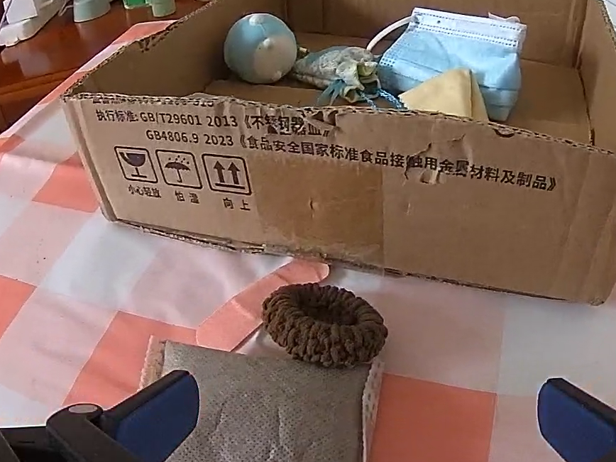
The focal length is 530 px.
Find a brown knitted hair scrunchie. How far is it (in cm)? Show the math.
Position in the image: (323, 325)
Edges: (263, 306), (384, 342)
Size in the image = sqrt((384 - 263)^2 + (342 - 306)^2) = 126 px
Actual size: about 4.7 cm
Depth = focal length * actual size / size in the image = 530 * 4.7 / 126 = 19.8 cm
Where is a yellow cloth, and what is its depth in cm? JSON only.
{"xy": [453, 91], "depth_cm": 26.8}
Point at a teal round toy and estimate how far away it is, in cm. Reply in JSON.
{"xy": [260, 49], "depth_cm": 30.5}
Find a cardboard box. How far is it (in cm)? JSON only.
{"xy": [531, 203], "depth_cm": 18.5}
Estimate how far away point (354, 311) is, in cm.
20.2
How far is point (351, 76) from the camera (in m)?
0.297
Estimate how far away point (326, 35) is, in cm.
41.0
